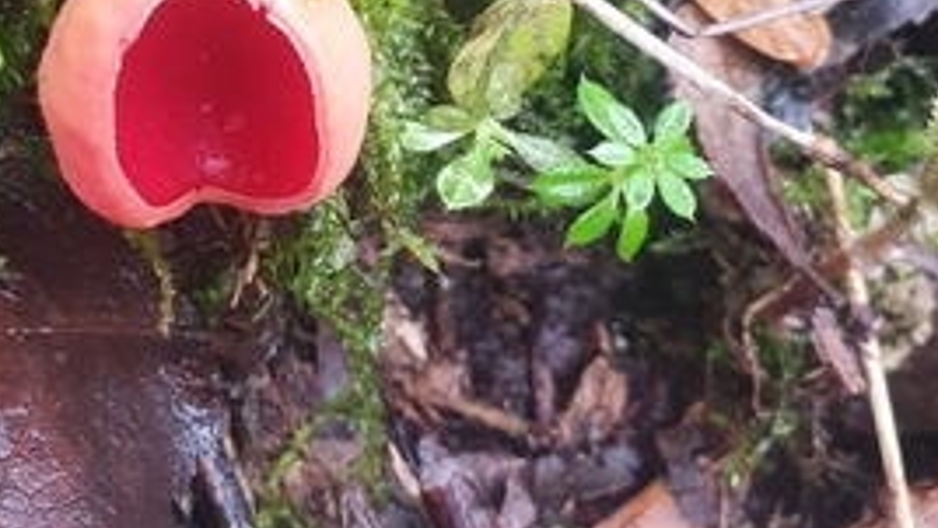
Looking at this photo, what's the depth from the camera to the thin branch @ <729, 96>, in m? The depth is 0.273 m.
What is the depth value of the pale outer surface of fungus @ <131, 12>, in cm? Looks like 23.8 cm.
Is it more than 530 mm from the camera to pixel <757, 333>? No.
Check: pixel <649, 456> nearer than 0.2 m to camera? No.
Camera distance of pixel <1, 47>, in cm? 26.5 cm from the camera.
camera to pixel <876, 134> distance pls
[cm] Somewhere near 30.4 cm.
